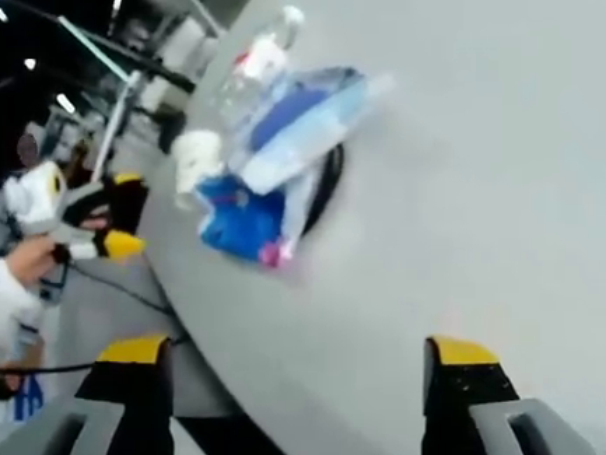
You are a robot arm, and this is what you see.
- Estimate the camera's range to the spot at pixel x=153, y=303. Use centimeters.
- About 43.3 cm from the camera.
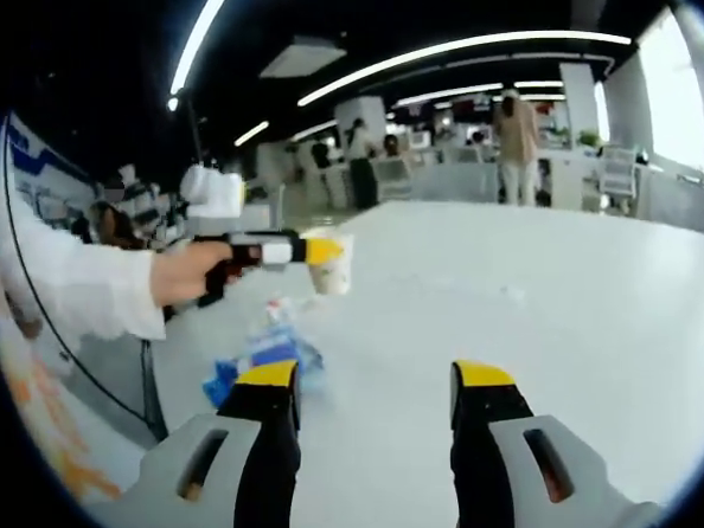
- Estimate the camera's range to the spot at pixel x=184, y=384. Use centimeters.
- About 36.8 cm from the camera.
